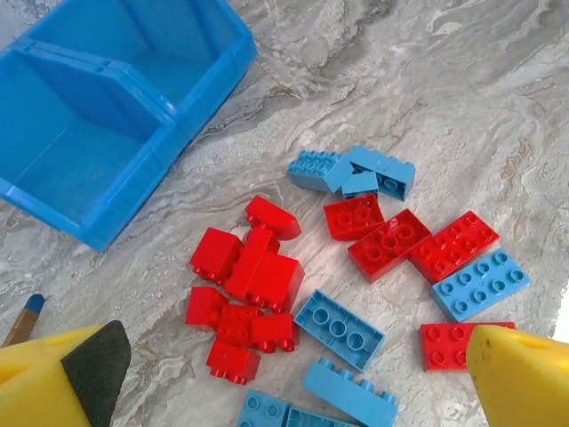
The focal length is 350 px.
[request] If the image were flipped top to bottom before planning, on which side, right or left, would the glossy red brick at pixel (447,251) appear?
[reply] right
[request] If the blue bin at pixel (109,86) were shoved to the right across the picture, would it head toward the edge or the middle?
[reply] the middle
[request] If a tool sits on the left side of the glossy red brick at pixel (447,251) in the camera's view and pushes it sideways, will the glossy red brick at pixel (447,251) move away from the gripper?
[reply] yes
